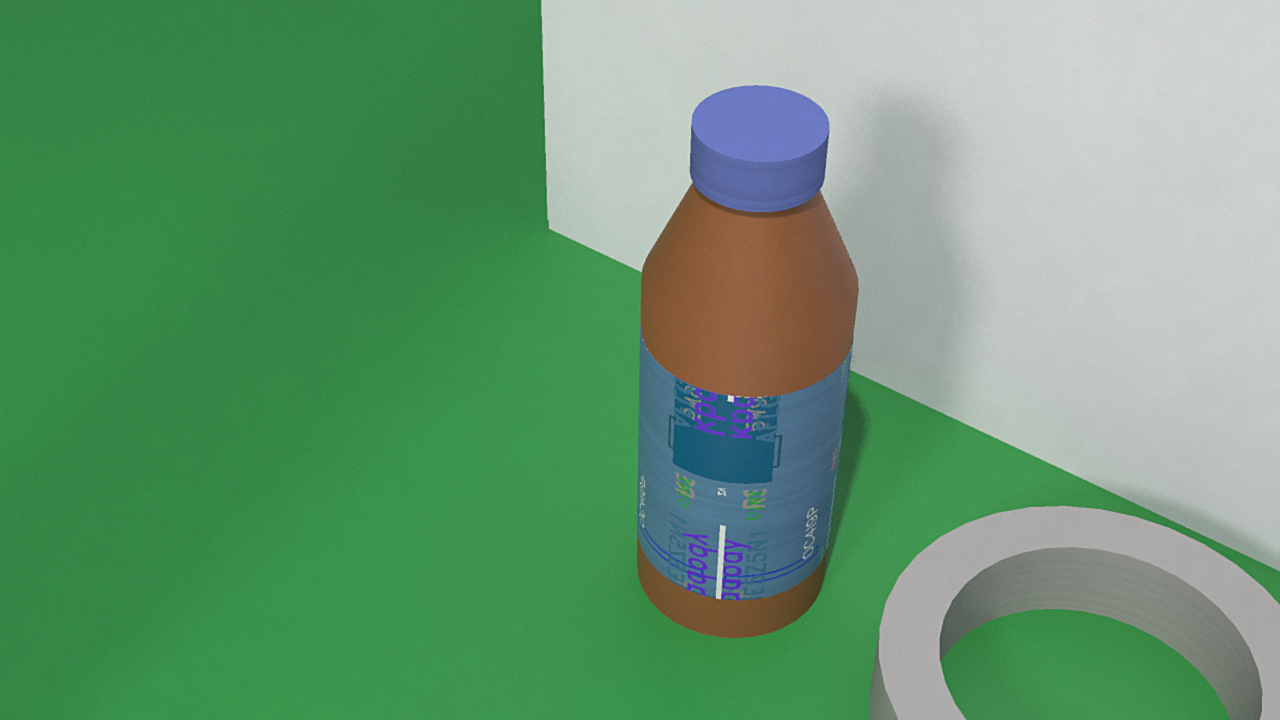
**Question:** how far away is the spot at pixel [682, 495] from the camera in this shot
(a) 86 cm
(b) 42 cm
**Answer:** b

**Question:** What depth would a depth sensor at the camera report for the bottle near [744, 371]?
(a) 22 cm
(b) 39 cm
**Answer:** b

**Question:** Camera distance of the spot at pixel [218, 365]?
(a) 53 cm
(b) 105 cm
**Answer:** a

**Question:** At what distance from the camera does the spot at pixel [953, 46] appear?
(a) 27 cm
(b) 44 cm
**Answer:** b

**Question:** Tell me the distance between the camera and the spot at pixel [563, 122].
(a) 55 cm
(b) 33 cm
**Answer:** a

